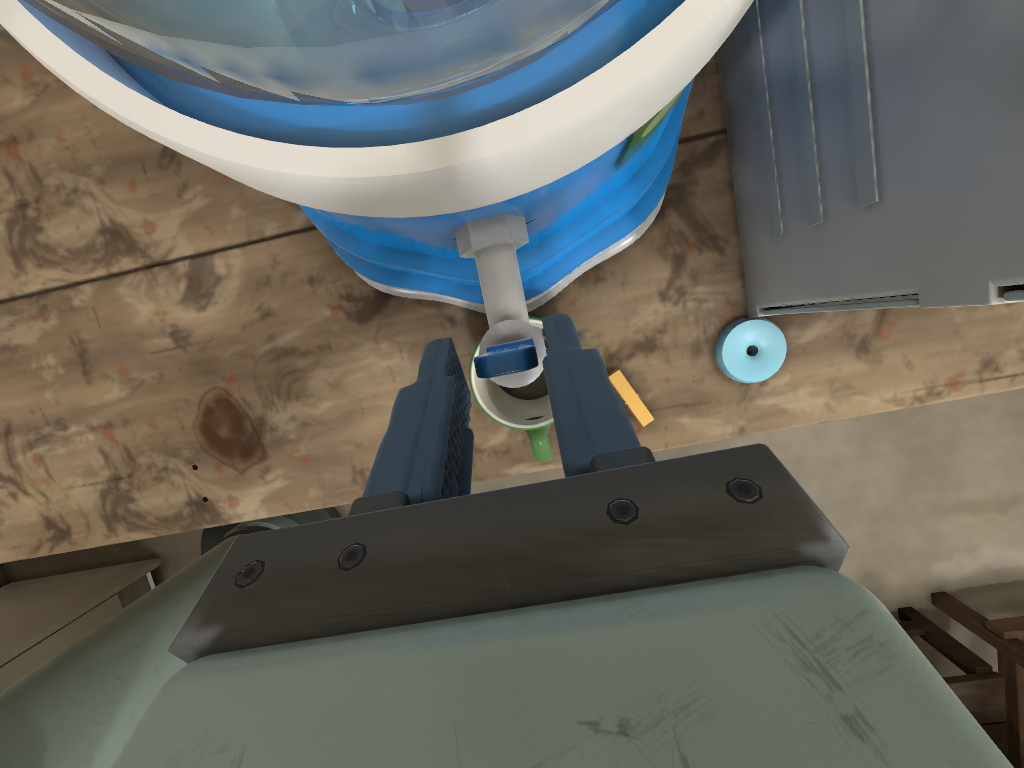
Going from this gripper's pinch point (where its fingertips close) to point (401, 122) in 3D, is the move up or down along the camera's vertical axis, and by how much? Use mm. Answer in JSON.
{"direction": "up", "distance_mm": 82}

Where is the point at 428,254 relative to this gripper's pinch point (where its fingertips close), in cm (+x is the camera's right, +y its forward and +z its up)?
(-5.2, 10.9, 7.6)

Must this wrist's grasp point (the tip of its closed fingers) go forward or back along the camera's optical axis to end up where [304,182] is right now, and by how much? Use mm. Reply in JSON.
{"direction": "back", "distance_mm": 34}

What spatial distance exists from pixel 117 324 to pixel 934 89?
24.17 inches

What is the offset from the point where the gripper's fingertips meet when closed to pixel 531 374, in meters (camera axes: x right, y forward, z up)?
(0.012, 0.038, -0.005)

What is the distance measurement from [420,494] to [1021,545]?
1.873 meters

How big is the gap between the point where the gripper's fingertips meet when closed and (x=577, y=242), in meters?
0.161

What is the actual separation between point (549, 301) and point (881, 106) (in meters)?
0.231

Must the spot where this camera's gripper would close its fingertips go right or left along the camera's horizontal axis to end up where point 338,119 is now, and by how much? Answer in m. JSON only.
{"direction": "left", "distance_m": 0.058}

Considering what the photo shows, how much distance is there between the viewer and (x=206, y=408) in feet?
1.300

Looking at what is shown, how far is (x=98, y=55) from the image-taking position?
133mm

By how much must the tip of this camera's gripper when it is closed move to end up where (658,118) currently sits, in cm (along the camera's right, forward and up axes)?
(6.7, 2.0, 10.6)

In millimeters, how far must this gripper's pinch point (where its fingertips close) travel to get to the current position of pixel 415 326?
240

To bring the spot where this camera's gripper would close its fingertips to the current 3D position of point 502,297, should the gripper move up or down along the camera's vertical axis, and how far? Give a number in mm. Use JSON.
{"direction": "up", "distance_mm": 32}

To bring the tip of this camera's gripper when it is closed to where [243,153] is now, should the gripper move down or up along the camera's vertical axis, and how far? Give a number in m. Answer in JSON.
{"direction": "up", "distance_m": 0.058}

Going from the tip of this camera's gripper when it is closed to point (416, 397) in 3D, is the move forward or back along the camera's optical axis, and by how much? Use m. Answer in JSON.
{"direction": "back", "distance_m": 0.038}

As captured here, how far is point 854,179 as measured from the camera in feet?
0.715

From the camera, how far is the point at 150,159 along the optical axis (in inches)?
14.38

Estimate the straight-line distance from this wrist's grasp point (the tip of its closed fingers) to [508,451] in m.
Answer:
0.243

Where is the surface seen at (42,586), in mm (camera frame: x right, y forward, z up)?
(-1510, 1275, -651)
